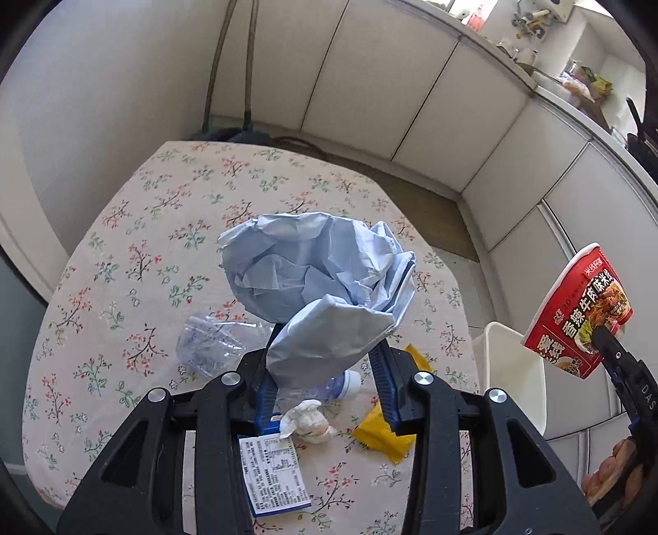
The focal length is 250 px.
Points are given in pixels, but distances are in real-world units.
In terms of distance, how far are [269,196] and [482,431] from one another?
1.256 feet

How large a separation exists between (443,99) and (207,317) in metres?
1.03

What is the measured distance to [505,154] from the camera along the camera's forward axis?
0.80 metres

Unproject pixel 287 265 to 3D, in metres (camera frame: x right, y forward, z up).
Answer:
(-0.015, 0.094, 0.001)

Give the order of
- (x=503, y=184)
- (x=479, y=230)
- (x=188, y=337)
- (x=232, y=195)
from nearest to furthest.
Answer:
1. (x=188, y=337)
2. (x=232, y=195)
3. (x=503, y=184)
4. (x=479, y=230)

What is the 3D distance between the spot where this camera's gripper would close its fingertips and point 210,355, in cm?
16.7

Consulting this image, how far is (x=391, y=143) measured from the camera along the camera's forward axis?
3.073 ft

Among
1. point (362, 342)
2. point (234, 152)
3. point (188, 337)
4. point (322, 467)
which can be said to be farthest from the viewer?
point (234, 152)

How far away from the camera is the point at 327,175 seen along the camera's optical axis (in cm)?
44.9

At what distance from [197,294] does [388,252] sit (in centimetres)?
24.3

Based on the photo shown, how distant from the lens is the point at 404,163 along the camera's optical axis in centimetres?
100.9

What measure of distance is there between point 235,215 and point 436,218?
3.002 feet

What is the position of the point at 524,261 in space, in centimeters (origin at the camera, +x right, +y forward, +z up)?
(67.2, 68.1, 2.7)

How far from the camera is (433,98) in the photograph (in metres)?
0.74

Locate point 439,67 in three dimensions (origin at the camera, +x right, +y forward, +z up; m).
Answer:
(0.399, 0.635, 0.727)

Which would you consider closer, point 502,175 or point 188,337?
point 188,337

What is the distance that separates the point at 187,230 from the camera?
0.30 m

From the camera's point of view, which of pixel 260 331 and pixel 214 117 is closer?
pixel 260 331

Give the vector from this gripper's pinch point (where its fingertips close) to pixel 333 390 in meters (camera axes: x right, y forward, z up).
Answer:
(0.005, 0.087, -0.079)

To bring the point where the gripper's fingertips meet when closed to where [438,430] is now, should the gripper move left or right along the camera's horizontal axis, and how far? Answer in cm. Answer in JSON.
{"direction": "right", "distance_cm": 2.9}

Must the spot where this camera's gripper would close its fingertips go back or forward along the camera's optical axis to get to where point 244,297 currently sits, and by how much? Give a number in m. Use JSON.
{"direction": "back", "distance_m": 0.031}

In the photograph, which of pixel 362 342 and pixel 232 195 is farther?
pixel 232 195

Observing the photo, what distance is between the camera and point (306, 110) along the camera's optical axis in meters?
0.84

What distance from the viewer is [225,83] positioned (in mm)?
717

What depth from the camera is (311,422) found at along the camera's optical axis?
0.20m

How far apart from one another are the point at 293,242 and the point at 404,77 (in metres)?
0.95

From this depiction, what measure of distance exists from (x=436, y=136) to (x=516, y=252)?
21.88 inches
